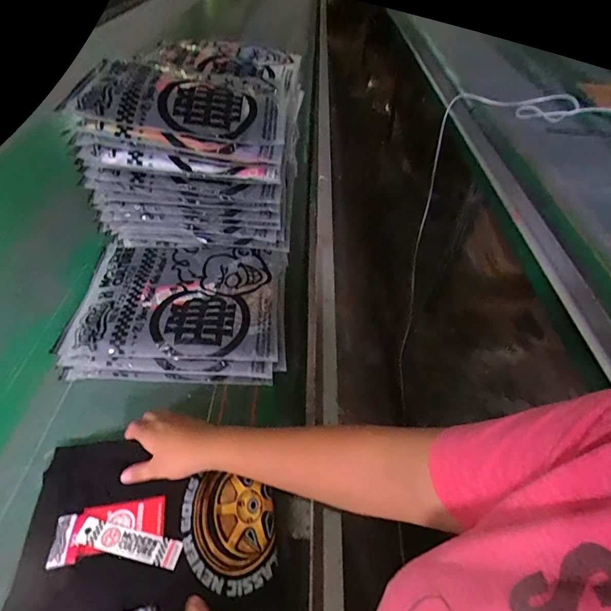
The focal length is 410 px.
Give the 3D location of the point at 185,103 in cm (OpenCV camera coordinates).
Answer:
(-17.9, -30.0, 61.1)

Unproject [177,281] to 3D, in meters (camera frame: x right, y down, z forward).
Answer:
(-0.213, -0.040, 0.686)

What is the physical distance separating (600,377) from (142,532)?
0.95 m

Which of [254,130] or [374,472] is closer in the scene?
[374,472]

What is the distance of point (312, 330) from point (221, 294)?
0.16 meters

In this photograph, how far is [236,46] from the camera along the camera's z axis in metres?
0.86

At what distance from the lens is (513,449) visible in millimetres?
264

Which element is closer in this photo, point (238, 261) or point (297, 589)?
point (297, 589)

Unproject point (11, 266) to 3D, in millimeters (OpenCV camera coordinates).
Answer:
(-550, -73, 768)

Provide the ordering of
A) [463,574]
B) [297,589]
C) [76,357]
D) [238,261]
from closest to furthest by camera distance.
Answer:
[463,574] → [297,589] → [76,357] → [238,261]

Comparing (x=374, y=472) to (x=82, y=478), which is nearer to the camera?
(x=374, y=472)

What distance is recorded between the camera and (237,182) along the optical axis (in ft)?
2.10

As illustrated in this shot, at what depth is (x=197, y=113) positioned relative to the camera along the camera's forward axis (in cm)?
61.1

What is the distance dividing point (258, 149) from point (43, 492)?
1.757 ft

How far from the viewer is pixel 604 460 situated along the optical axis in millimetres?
202

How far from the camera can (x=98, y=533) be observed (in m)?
0.46

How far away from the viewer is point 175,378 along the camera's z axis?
0.62 meters

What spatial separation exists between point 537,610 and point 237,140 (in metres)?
0.60

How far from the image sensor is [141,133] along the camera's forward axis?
0.59 m

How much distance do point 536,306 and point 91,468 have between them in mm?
844

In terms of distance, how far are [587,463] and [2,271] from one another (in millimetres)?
911

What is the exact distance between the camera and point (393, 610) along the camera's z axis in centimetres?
24.9

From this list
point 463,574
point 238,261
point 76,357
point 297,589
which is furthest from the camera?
point 238,261
